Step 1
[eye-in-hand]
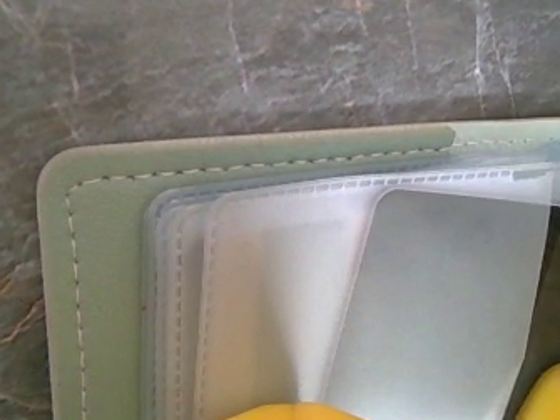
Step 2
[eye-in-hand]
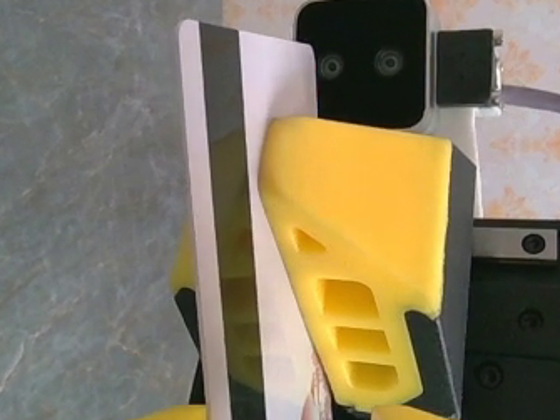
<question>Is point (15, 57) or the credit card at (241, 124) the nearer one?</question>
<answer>credit card at (241, 124)</answer>
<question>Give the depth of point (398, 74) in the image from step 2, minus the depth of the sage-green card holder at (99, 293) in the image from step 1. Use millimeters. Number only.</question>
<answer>108</answer>
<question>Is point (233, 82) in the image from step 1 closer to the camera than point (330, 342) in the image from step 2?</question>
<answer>yes</answer>
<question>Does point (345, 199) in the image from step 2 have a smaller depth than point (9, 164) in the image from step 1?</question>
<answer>no</answer>
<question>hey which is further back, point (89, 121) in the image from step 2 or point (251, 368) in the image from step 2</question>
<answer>point (89, 121) in the image from step 2</answer>
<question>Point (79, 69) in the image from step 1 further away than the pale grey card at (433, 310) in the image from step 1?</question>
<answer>no</answer>
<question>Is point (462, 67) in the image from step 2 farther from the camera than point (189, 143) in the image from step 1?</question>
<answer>yes</answer>
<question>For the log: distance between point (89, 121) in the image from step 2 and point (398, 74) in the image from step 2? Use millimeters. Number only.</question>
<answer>308</answer>
